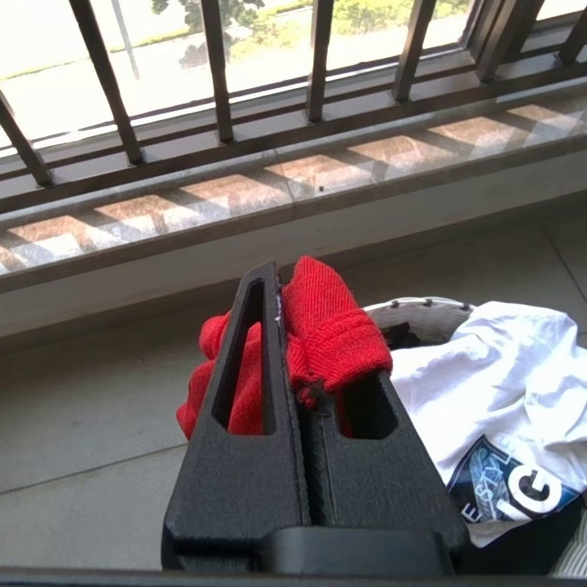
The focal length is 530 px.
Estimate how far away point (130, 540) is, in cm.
82.2
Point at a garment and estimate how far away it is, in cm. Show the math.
Pixel: (495, 388)
Opposite edges: (469, 318), (563, 505)
Size in pixels = √((563 − 469)² + (505 − 318)²) = 209 px
Actual size ≈ 19.7 cm
Distance = focal length × actual size ÷ size in pixels = 530 × 19.7 ÷ 209 = 50.0 cm
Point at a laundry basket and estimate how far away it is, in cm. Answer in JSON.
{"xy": [433, 316], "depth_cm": 60.8}
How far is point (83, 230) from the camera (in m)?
0.732
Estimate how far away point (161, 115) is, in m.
0.718
